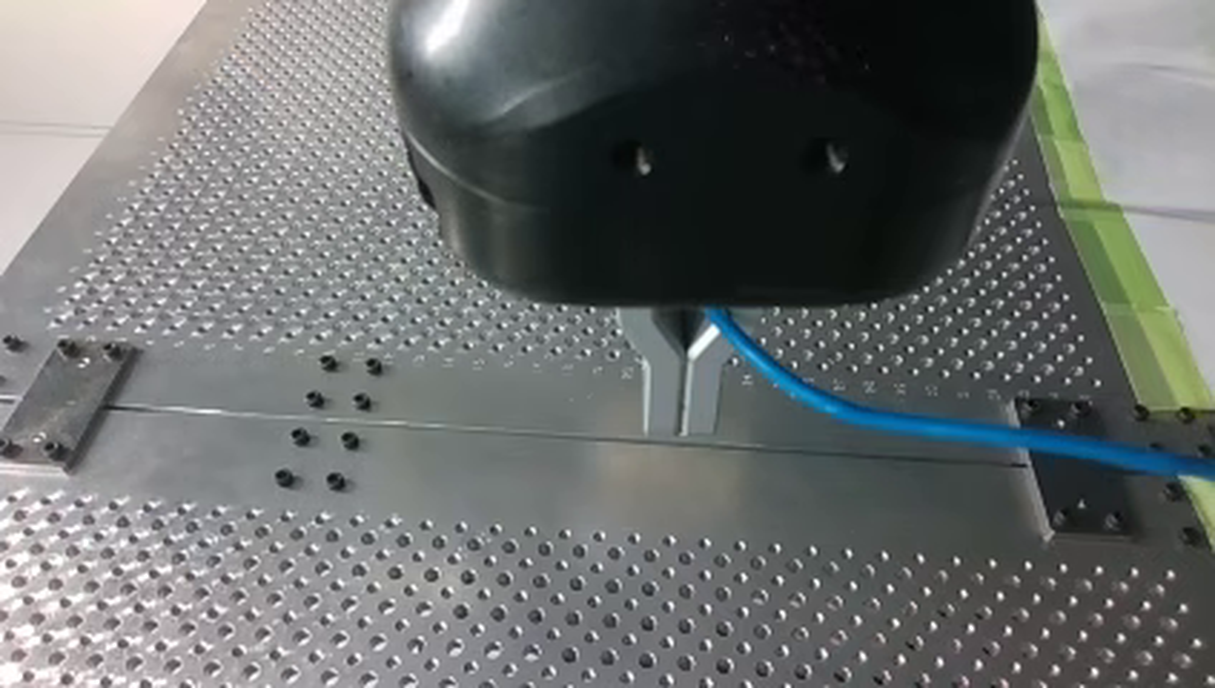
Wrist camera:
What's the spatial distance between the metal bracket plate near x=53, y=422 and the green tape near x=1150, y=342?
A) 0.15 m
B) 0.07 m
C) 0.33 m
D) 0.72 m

D) 0.72 m

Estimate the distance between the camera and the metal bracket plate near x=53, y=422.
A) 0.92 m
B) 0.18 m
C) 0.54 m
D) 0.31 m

C) 0.54 m

